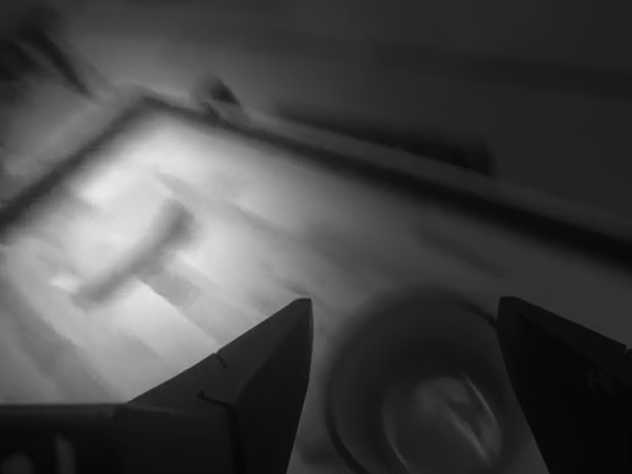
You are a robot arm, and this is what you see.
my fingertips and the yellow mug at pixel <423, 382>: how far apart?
0.238 m
